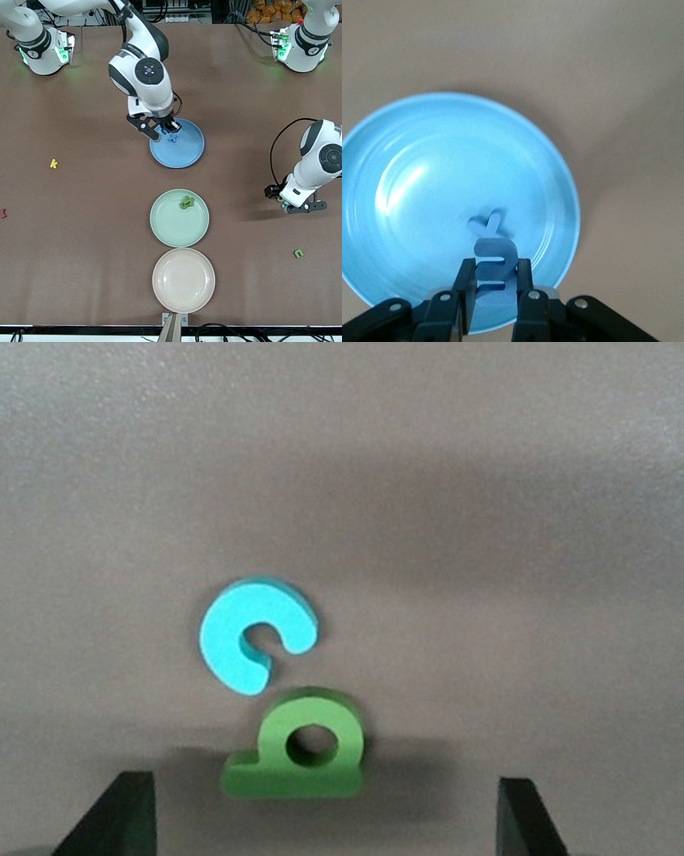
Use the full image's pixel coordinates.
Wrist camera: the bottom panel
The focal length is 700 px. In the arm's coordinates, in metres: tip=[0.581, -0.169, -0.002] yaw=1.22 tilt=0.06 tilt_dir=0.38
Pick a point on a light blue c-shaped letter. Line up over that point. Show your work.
Light blue c-shaped letter: pixel (256, 633)
Spot straight below the gripper: (326, 811)
Gap right in the image ≈ -0.015 m
Gap up in the image ≈ 0.046 m
Image right, in the arm's axes = (cos(yaw), sin(yaw)) = (cos(1.22), sin(1.22)) = (0.344, 0.939)
Image up, in the arm's axes = (-sin(yaw), cos(yaw)) = (-0.939, 0.344)
Move = gap right × image right + gap up × image up = -0.015 × (0.344, 0.939) + 0.046 × (-0.939, 0.344) = (-0.048, 0.002) m
Goal = tip + move = (0.581, -0.169) + (-0.048, 0.002) = (0.533, -0.167) m
Length of the move = √((-0.048)² + 0.002²) = 0.048 m
Lined up before moving (within 0.02 m)? 0.048 ≥ 0.02, so no
